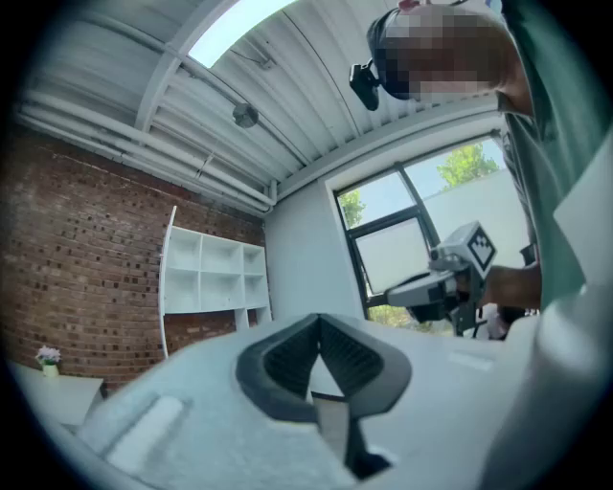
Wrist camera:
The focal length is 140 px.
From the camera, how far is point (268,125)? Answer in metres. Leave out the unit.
1.22

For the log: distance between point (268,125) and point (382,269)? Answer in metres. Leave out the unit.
2.02

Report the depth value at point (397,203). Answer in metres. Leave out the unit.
1.59

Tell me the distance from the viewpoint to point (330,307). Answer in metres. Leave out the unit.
1.43

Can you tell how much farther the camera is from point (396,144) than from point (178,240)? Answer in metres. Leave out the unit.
0.33

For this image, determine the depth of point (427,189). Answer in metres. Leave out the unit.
1.41

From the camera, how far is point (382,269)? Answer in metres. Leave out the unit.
1.59

